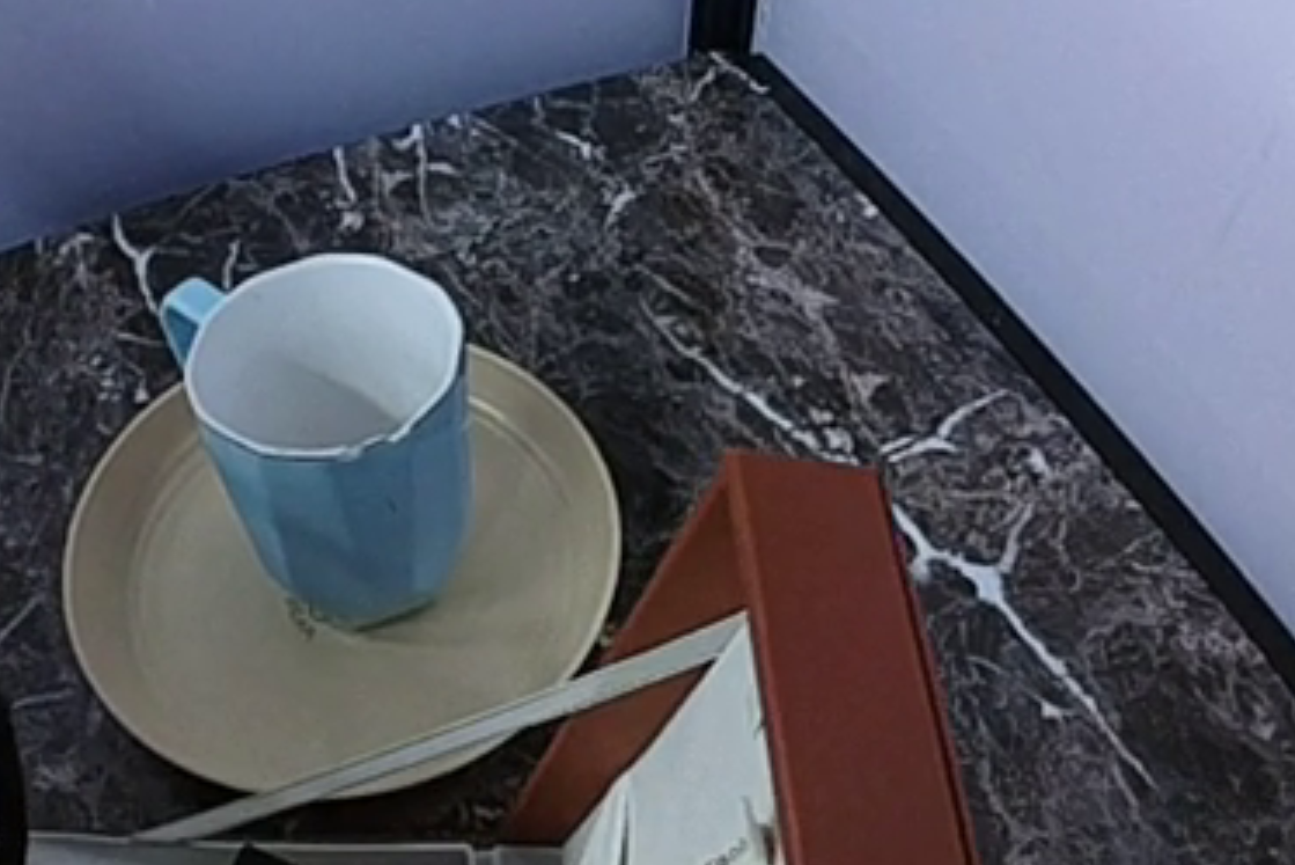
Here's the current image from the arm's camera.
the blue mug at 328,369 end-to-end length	0.12 metres
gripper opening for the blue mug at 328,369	0.08 metres
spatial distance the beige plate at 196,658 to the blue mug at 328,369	0.11 metres
